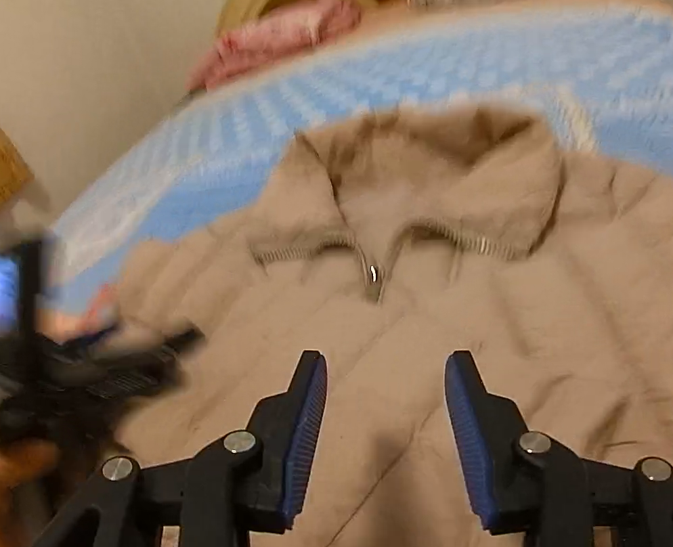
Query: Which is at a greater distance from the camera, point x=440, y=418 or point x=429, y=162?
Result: point x=429, y=162
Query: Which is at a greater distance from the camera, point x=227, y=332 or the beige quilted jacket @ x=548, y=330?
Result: point x=227, y=332
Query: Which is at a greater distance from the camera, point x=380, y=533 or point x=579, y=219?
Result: point x=579, y=219
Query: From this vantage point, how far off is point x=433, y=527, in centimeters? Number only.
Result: 14.0
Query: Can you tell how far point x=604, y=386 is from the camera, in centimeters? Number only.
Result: 15.3
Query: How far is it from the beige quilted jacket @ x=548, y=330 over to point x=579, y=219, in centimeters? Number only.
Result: 10.0
